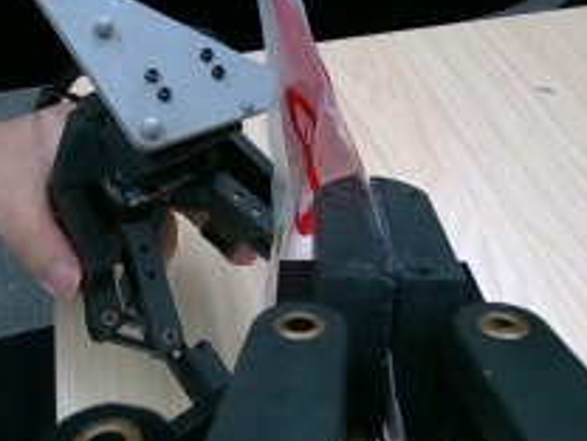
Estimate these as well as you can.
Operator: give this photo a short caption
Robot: grippers and a plastic package over a wooden table
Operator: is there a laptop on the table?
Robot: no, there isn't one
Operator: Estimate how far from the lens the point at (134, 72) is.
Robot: Looks like 184mm.
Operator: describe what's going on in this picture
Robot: a black gripper pinches a clear plastic package with red markings over a light wood table, while a hand holds another black gripper with a grey metal plate on the left.
